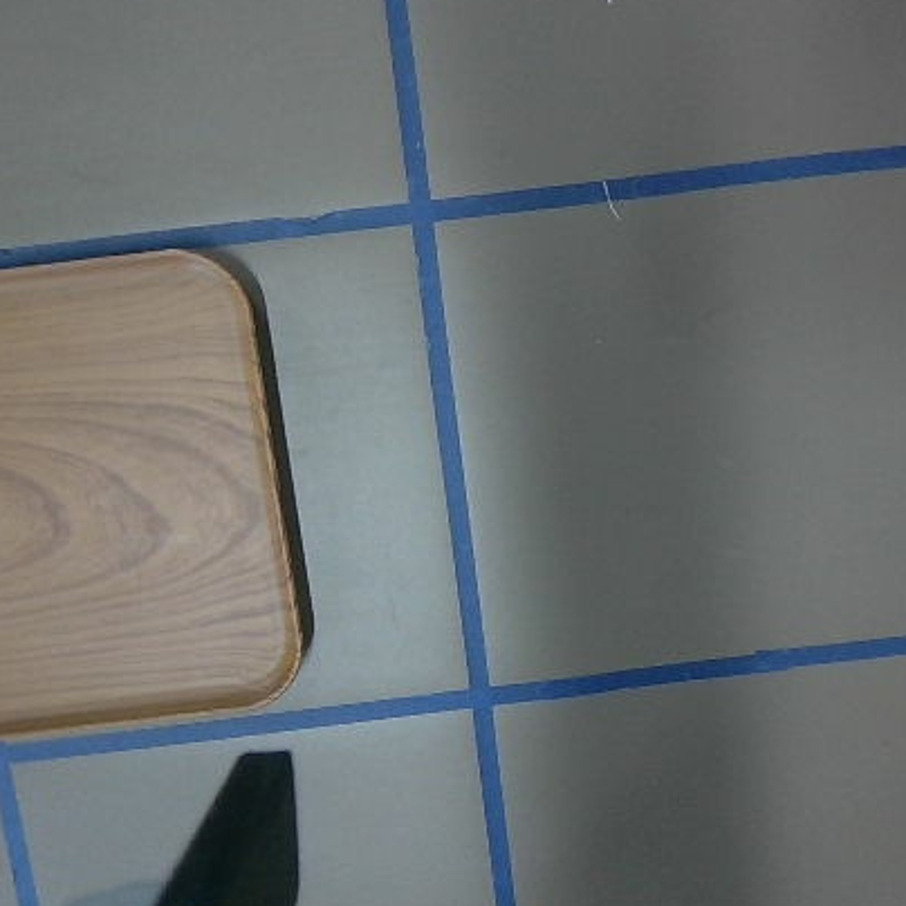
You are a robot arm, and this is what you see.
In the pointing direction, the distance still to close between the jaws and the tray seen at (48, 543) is 0.33 m.
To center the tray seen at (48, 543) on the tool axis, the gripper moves 0.24 m to the left and 0.05 m down.
